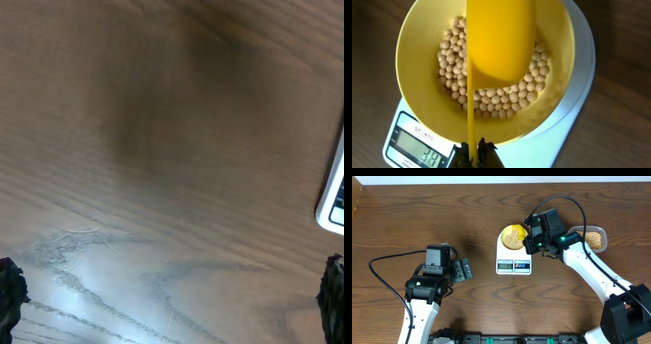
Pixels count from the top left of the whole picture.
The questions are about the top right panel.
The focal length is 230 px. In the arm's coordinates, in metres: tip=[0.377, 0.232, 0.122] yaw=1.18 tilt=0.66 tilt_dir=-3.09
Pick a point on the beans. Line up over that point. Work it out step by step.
Beans: pixel (488, 99)
Going straight down, the gripper lands at: (509, 143)
Offset right in the picture ≈ -0.010 m
Offset up in the picture ≈ 0.035 m
Picture right, in the arm's axes = (cos(yaw), sin(yaw)) = (cos(1.18), sin(1.18)) = (0.381, 0.925)
Picture up, in the arm's axes = (-sin(yaw), cos(yaw)) = (-0.925, 0.381)
Move = offset right · picture right + offset up · picture up = -0.010 · (0.381, 0.925) + 0.035 · (-0.925, 0.381) = (-0.036, 0.004) m
Goal = tip + move = (0.377, 0.232) + (-0.036, 0.004) = (0.341, 0.236) m
Length of the move = √((-0.036)² + 0.004²) = 0.036 m
Lined up before moving (within 0.02 m)? 0.036 ≥ 0.02, so no
